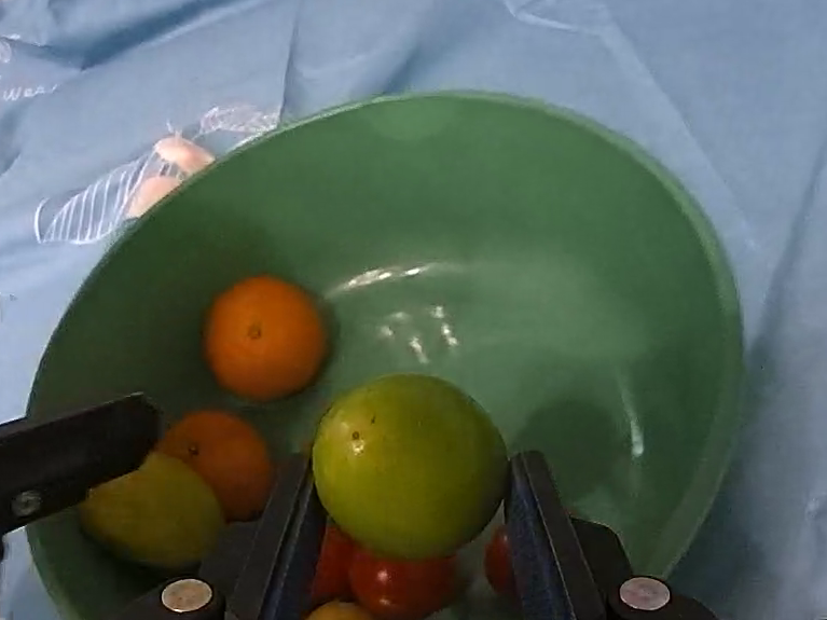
To keep the orange near (264, 340) in view, which half of the photo should you cover, the right or left?
(A) left
(B) right
B
From the camera's view, a person staring at the green fruit near (409, 462) hears 'look at the orange near (264, 340)'. Which way do they turn, left or right?
(A) right
(B) left
B
With only the camera's flash as light, would the orange near (264, 340) receive more flash light than the green fruit near (409, 462)?
(A) no
(B) yes
A
